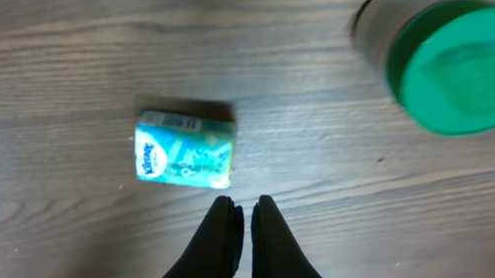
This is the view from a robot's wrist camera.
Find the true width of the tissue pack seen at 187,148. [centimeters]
7.5
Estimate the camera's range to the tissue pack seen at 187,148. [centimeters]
24.4
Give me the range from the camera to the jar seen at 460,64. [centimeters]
14.9
